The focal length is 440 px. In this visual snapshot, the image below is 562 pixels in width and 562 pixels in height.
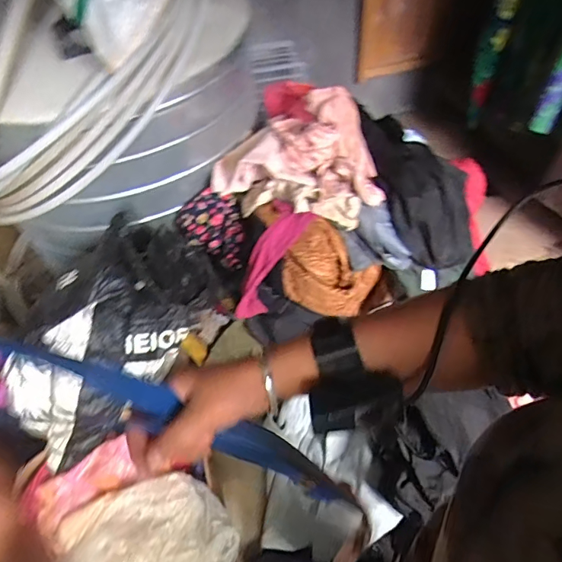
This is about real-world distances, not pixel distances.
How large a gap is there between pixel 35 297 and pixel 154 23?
1116 mm

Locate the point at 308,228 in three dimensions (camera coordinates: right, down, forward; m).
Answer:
(0.069, -0.132, 1.079)

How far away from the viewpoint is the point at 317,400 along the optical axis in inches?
12.80

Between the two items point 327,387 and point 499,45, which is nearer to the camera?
point 327,387

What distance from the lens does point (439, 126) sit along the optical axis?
7.731 feet

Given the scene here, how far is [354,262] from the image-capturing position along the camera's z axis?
1.08 m

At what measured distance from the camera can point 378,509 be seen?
0.99 meters

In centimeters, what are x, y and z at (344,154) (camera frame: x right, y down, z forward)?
(16.6, -33.2, 113.7)

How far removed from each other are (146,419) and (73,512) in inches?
32.51

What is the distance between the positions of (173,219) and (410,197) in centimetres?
65.2

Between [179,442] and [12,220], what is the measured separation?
1050 mm

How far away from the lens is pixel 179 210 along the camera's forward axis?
1.24 m

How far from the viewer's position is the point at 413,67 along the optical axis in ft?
6.44

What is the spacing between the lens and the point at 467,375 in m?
0.34

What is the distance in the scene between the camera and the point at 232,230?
119.9cm

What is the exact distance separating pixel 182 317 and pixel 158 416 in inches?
28.76

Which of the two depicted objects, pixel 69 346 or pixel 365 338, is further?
pixel 69 346

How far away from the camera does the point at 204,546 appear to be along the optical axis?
0.90 m

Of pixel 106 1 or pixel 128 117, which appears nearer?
pixel 106 1

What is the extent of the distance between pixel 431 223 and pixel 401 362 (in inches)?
31.32

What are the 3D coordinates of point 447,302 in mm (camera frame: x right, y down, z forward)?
(132, 17, 350)

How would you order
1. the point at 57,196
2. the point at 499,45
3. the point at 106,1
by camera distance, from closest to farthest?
the point at 106,1, the point at 57,196, the point at 499,45

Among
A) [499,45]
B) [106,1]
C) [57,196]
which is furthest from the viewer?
[499,45]
